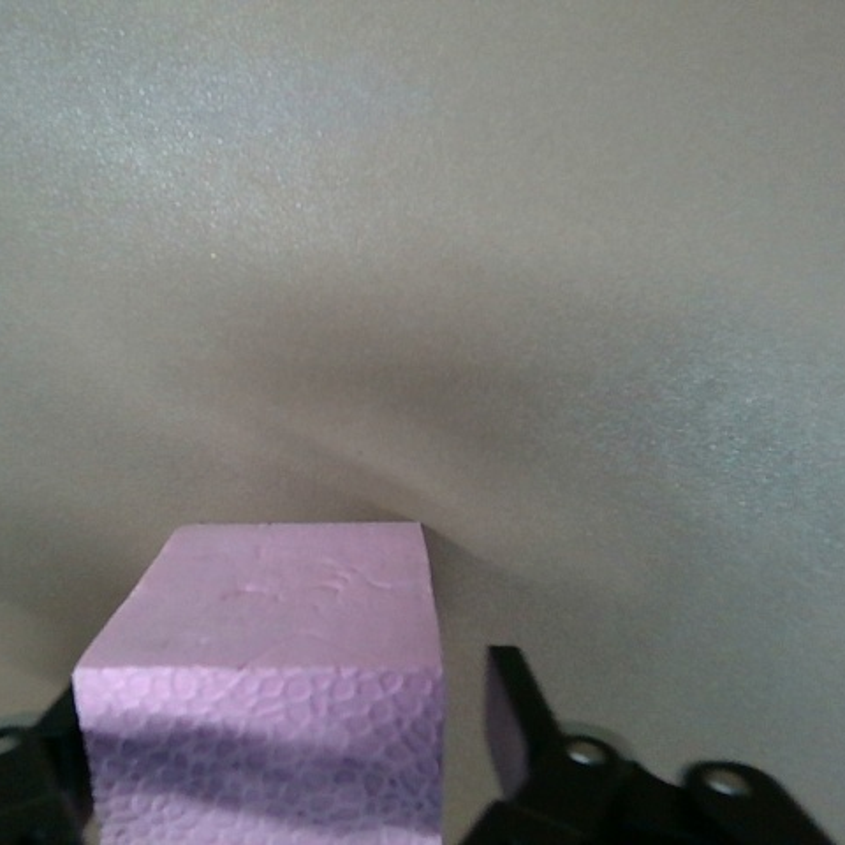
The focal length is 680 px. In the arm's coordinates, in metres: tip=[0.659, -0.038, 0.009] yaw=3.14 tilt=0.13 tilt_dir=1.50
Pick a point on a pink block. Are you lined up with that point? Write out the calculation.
Pink block: pixel (257, 690)
Where the gripper would land: (316, 658)
Offset right in the image ≈ -0.005 m
Offset up in the image ≈ 0.031 m (measured in the arm's xy plane; from this camera angle, the point appears below the landing spot)
Image right, in the arm's axes = (cos(yaw), sin(yaw)) = (cos(3.14), sin(3.14)) = (-1.000, 0.002)
Image up, in the arm's axes = (-sin(yaw), cos(yaw)) = (-0.002, -1.000)
Move = offset right × image right + offset up × image up = -0.005 × (-1.000, 0.002) + 0.031 × (-0.002, -1.000) = (0.005, -0.031) m
Target = tip + move = (0.659, -0.038) + (0.005, -0.031) = (0.664, -0.069) m
Distance to move = √(0.005² + (-0.031)²) = 0.031 m
Lined up (within 0.02 m)? 0.031 ≥ 0.02, so no
